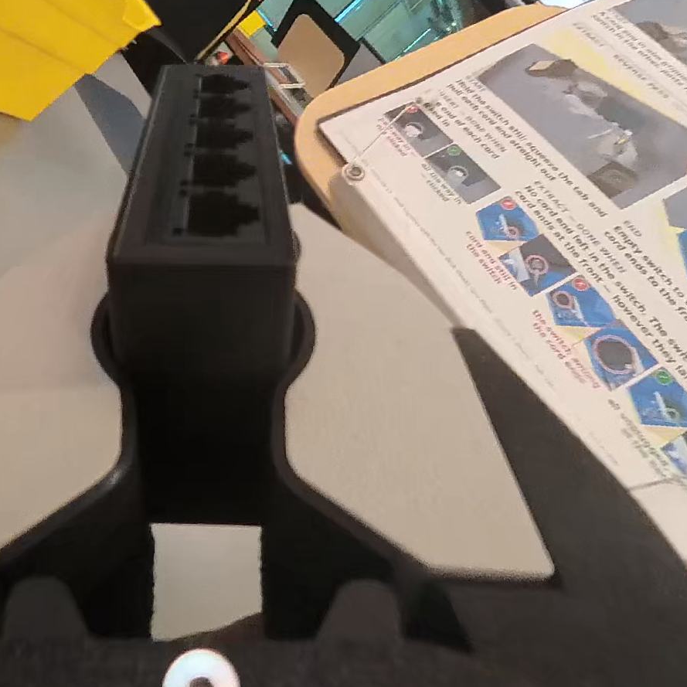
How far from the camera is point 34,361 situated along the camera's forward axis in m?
0.08

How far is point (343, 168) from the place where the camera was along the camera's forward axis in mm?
354

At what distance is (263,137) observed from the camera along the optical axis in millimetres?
103

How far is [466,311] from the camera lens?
334 millimetres

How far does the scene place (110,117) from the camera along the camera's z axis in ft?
1.60

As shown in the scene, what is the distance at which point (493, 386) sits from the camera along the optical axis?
3.60 inches

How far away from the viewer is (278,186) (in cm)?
9.0
